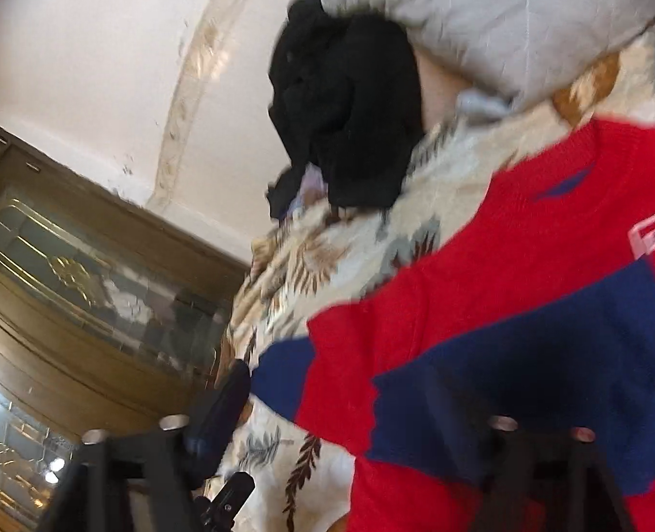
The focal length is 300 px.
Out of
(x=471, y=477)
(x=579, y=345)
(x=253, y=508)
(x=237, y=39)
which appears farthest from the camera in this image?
(x=237, y=39)

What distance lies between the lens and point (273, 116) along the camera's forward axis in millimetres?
676

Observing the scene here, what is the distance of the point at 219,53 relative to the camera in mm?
641

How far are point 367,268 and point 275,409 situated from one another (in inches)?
9.26

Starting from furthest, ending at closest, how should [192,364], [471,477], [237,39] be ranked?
[192,364] → [237,39] → [471,477]

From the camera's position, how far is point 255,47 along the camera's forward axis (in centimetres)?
62.3

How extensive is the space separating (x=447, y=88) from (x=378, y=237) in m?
0.251

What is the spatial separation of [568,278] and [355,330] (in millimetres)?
194

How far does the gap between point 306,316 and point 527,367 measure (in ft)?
1.136

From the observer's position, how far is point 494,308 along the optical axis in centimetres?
17.7

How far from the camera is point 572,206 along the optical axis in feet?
0.499

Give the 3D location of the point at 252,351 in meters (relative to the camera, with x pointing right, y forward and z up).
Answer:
(-0.169, 0.630, -0.189)

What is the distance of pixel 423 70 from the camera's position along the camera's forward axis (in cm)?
35.3

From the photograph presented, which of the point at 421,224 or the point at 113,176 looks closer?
the point at 421,224

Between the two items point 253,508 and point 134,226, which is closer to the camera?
point 253,508

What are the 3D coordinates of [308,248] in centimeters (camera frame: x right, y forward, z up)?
(-3.4, 54.2, 3.3)

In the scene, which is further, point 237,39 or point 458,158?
point 237,39

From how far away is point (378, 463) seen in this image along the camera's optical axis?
0.186 m

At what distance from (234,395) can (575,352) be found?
0.168 meters

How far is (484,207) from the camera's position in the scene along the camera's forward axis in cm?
22.7

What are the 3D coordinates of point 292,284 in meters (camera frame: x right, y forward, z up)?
(-0.065, 0.547, -0.034)

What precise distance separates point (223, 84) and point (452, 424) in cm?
94.7

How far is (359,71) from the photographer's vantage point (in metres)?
0.372
